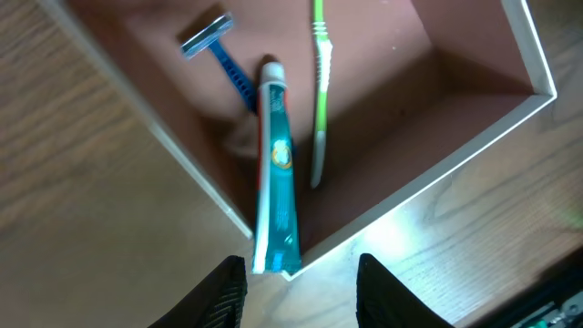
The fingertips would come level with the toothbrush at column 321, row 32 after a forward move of 17.3 cm.
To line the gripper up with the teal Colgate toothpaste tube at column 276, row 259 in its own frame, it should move 0.9 cm left and 5.0 cm down.
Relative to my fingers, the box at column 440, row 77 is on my right.
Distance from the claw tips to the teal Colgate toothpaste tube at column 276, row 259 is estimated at 7.6 cm.
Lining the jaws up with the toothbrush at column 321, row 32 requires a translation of 2.1 cm right and 6.4 cm up.
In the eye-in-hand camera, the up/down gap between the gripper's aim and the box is 2.9 cm up.
